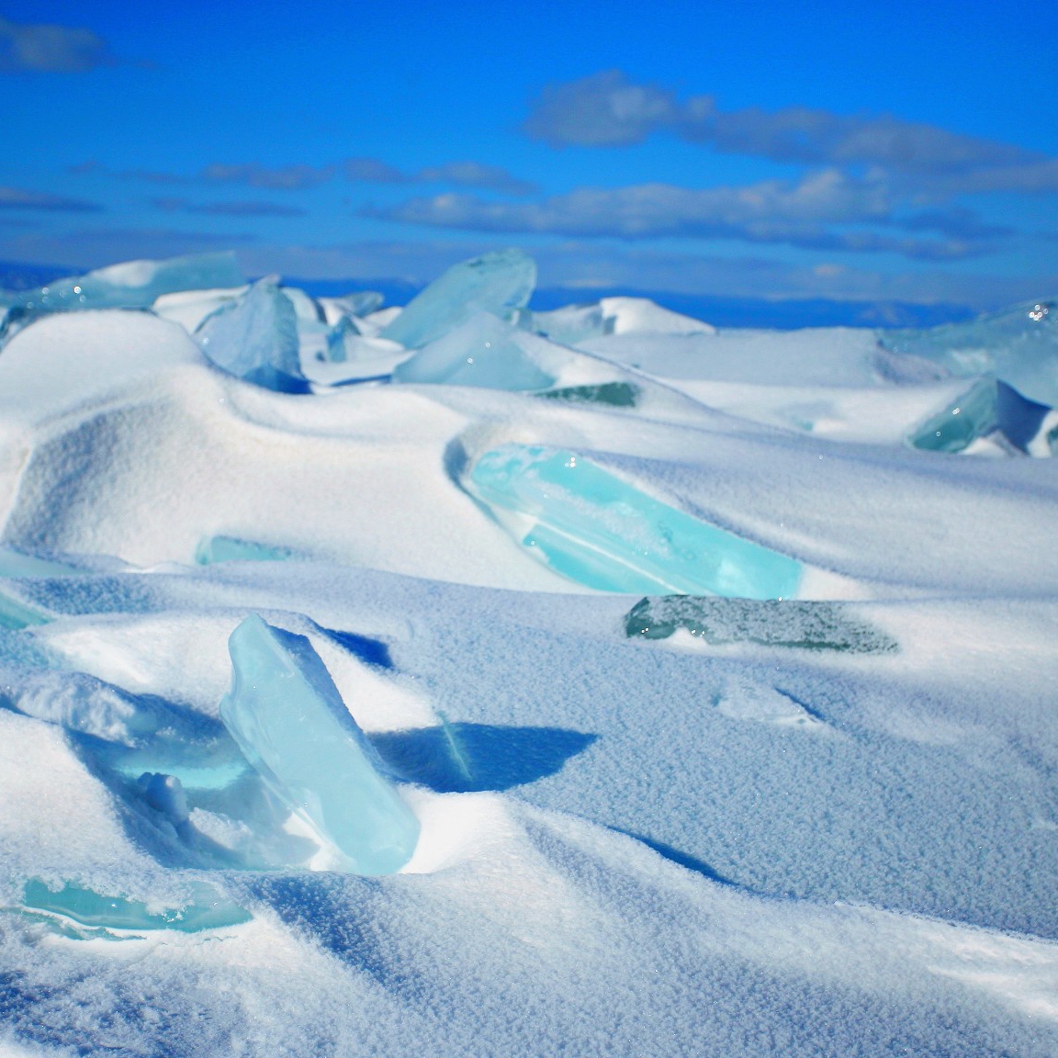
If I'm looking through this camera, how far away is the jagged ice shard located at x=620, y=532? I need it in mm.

2767 millimeters

